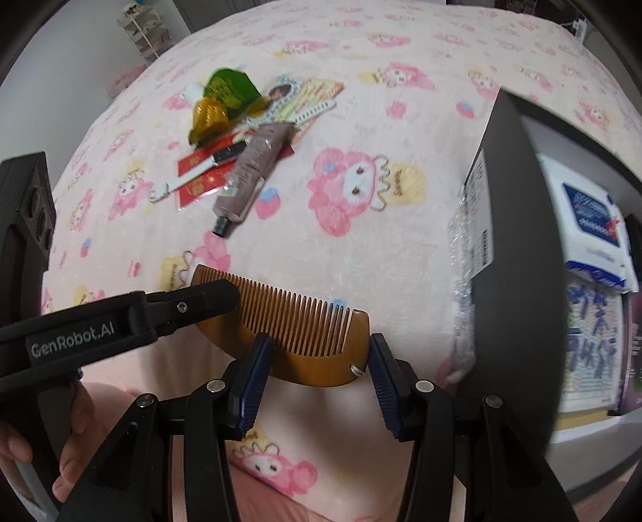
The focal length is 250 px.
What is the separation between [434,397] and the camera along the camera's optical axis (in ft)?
0.21

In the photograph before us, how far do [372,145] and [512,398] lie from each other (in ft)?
0.71

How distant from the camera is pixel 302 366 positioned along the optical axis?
11.5cm

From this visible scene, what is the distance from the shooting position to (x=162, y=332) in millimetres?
91

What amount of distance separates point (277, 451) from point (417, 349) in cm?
13.1

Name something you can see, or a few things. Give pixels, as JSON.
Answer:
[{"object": "blue-and-white packet", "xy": [589, 225]}]

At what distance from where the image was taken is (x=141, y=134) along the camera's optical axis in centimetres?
29.9

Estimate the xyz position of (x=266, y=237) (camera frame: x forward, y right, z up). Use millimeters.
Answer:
(198, -42, 30)

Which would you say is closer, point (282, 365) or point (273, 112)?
point (282, 365)

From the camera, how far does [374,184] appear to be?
187mm

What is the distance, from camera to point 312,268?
17.9 cm

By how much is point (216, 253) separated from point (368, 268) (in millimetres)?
130

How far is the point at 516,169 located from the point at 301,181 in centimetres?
17.1

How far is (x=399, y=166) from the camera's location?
0.19 meters

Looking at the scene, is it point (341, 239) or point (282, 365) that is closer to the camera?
point (282, 365)

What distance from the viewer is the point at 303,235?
0.621ft

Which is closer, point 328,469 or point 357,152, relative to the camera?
point 328,469

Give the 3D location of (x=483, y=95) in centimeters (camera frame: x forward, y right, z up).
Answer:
(21.1, 22.5, 24.2)
